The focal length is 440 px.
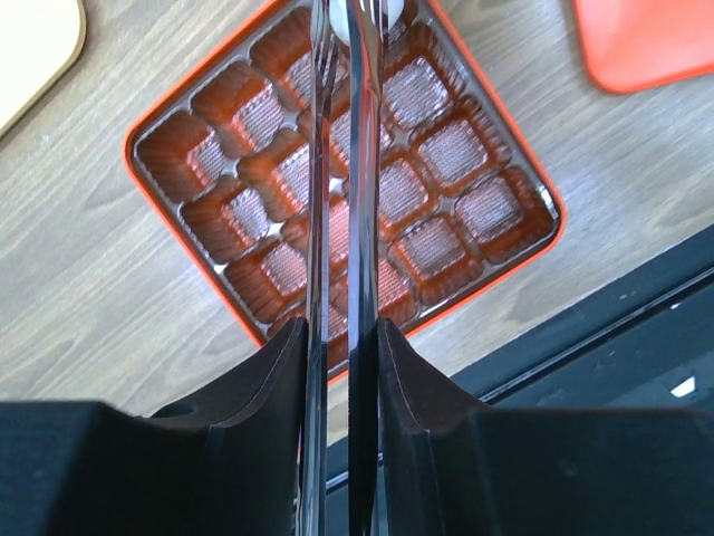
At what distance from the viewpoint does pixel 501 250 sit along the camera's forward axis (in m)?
0.252

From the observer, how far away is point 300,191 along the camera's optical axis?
11.24 inches

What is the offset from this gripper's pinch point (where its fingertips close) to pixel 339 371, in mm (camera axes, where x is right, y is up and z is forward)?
(-6, -39, 111)

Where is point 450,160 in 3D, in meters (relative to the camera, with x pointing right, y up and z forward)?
(0.056, 0.070, 0.269)

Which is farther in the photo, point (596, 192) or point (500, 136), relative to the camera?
point (596, 192)

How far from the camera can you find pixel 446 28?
0.688 feet

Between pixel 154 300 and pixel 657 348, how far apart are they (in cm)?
35.3

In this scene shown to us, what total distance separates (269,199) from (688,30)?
263mm

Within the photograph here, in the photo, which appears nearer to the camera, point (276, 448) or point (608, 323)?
point (276, 448)

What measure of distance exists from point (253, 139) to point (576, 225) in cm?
21.2

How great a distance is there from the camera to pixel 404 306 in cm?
26.6

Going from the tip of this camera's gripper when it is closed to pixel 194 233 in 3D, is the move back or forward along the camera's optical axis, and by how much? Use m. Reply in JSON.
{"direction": "forward", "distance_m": 0.103}

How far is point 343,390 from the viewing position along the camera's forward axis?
0.320 metres

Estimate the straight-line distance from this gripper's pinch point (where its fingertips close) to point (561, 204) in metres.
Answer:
0.138

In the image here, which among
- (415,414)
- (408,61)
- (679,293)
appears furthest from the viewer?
(679,293)

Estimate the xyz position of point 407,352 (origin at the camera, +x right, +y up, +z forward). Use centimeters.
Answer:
(1.2, -2.0, 10.9)

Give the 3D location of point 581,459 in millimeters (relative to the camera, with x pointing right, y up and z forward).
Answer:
(16, -14, 31)

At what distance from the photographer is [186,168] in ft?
0.948

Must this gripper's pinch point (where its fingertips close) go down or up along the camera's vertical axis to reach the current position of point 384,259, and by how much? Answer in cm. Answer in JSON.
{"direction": "up", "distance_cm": 2.8}

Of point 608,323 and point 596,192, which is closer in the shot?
point 596,192

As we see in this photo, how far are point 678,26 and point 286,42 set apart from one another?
221 mm

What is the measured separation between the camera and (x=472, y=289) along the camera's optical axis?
236mm

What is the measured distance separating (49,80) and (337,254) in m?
0.229

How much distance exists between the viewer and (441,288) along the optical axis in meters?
0.258

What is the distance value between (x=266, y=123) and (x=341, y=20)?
0.141m

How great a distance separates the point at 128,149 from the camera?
0.796ft

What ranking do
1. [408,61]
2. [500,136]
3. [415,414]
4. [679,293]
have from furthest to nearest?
[679,293] > [408,61] > [500,136] > [415,414]
